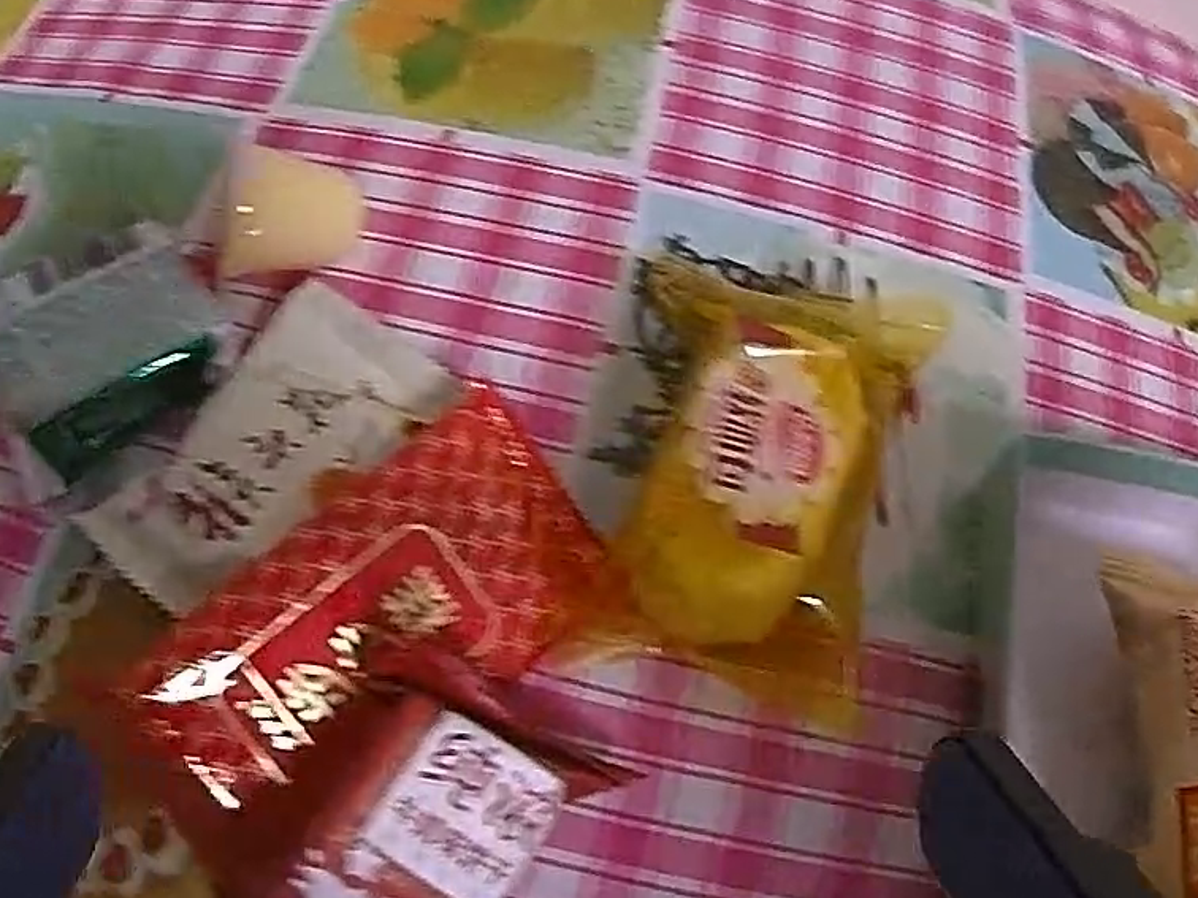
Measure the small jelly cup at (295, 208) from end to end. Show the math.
Actual size ~ 3.3 cm
Endpoints: (284, 276), (304, 157)
Apparent size = sqrt((304 - 284)**2 + (276 - 157)**2) = 121 px
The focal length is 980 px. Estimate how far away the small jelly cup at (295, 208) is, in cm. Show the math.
Distance from the camera = focal length * actual size / apparent size = 980 * 3.3 / 121 = 26.7 cm
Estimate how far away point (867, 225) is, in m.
0.280
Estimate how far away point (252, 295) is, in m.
0.268
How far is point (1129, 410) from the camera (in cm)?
25.4
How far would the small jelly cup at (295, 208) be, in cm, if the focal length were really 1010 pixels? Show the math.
Distance from the camera = focal length * actual size / apparent size = 1010 * 3.3 / 121 = 27.5 cm
